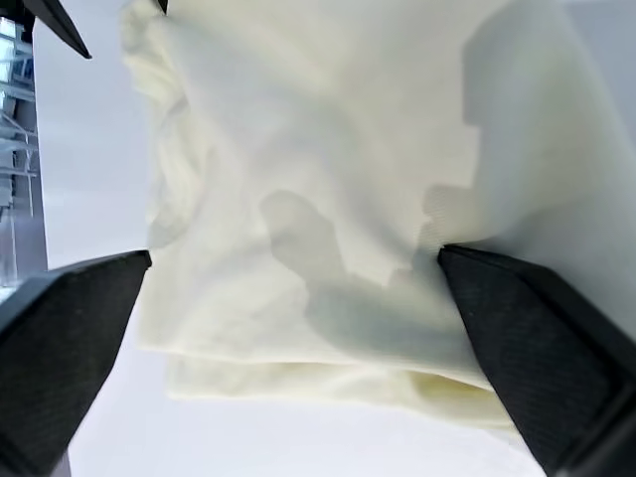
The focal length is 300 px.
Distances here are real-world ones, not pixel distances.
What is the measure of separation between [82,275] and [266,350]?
0.066 metres

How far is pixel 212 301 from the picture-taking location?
13.8 centimetres

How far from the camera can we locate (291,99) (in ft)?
0.379

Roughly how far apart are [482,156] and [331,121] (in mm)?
51

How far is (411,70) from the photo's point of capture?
0.328 feet

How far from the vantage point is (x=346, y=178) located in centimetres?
10.4

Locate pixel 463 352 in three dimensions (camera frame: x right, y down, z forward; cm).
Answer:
(4.0, 2.7, 8.1)

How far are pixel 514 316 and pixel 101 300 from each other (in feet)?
0.314

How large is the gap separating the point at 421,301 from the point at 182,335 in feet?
0.382

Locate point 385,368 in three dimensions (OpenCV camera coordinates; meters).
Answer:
(0.021, 0.036, 0.091)

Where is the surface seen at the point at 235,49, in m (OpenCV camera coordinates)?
(-0.035, -0.088, 0.131)

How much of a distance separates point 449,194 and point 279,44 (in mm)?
87

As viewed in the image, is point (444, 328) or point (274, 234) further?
point (274, 234)

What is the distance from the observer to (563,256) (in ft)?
0.241

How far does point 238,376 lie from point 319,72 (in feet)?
0.409

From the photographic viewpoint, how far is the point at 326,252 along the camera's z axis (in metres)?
0.105

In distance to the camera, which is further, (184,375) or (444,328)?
(184,375)

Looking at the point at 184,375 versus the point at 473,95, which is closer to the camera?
the point at 473,95

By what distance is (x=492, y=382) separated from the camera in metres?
0.072

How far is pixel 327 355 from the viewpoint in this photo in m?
0.101

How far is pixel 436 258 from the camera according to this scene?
0.088 metres
